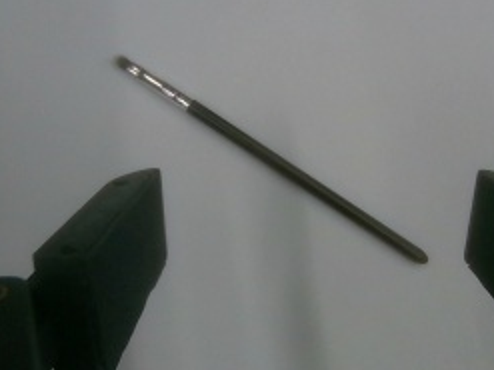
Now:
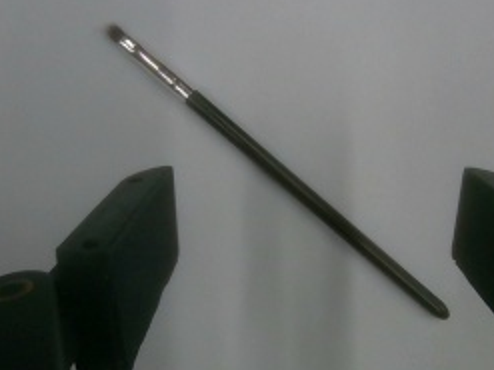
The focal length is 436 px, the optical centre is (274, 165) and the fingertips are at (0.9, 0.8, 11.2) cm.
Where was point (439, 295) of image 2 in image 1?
[419, 245]
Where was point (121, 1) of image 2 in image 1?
[126, 34]
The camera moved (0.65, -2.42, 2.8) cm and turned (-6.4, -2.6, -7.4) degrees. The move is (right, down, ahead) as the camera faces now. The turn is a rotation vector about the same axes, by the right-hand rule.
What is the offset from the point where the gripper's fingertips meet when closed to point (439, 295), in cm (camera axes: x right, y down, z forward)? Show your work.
Match in image 1: (419, 245)
Lens distortion: small
Without the rotation = (419, 245) rotated by (6.4, 2.6, 7.4) degrees = (430, 216)
Parallax in y = 216 - 295 = -79 px
Pixels from centre = 216 - 165 = 51 px
Depth = (focal length * move down - pixels from centre * move ahead) / parallax = (436 * (-2.42) - 51 * 2.8) / (-79) = (-1055.12 - 142.8) / (-79) = -1197.92 / (-79) = 15.2 cm
Right of the camera = (x - centre x) * depth / focal length = (439 - 274) * 15.2 / 436 = 5.8 cm
Down from the camera = (y - centre y) * depth / focal length = (295 - 165) * 15.2 / 436 = 4.5 cm
From the fingertips = (right, down, depth) - fingertips = (5.8, 4.5, 15.2) - (0.9, 0.8, 11.2) = (4.9, 3.7, 4.0) cm
Between the fingers? no
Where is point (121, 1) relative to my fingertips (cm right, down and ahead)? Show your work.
Match in image 1: (126, 34)
Lens distortion: small
Without the rotation = (126, 34) rotated by (6.4, 2.6, 7.4) degrees = (164, -36)
Parallax in x = 164 - 121 = 43 px
Pixels from centre = 164 - 274 = -110 px
Depth = (focal length * move right - pixels from centre * move ahead) / parallax = (436 * 0.65 - (-110) * 2.8) / 43 = (283.4 - (-308)) / 43 = 591.4 / 43 = 13.8 cm
Right of the camera = (x - centre x) * depth / focal length = (121 - 274) * 13.8 / 436 = -4.8 cm
Down from the camera = (y - centre y) * depth / focal length = (1 - 165) * 13.8 / 436 = -5.2 cm
From the fingertips = (right, down, depth) - fingertips = (-4.8, -5.2, 13.8) - (0.9, 0.8, 11.2) = (-5.7, -6.0, 2.6) cm
Between the fingers? no
